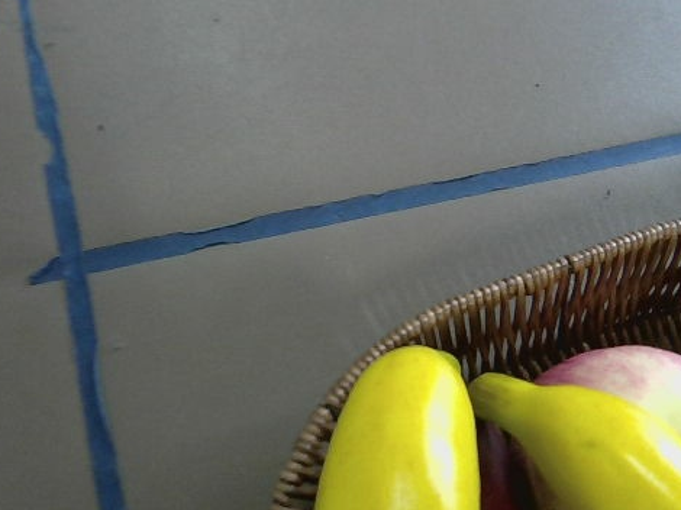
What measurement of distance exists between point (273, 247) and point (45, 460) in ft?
0.40

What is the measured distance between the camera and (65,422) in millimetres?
262

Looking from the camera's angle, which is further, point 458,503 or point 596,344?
point 596,344

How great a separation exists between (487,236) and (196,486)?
0.534ft

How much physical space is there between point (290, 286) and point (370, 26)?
0.433ft

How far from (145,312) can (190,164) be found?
67 millimetres

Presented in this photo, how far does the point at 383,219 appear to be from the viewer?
299 mm

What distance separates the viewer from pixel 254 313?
0.924 ft

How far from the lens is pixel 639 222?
1.046 feet

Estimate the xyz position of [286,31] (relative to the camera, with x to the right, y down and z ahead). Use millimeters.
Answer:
(-26, -105, 311)

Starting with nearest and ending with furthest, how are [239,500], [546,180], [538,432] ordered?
[538,432]
[239,500]
[546,180]

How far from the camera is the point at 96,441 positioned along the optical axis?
26.2 cm

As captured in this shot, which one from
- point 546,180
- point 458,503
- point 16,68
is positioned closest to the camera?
point 458,503

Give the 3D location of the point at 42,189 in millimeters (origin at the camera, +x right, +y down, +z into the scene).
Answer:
(-125, -28, 279)

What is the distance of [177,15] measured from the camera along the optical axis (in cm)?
30.4

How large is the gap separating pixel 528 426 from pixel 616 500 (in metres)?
0.03

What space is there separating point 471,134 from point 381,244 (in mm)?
70

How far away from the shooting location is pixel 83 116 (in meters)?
0.29

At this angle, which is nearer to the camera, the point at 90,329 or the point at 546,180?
the point at 90,329

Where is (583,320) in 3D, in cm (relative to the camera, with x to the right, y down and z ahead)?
(10.2, 2.8, 28.6)

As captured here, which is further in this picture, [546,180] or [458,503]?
[546,180]

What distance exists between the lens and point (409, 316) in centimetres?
29.1

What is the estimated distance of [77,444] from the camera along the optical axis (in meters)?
0.26
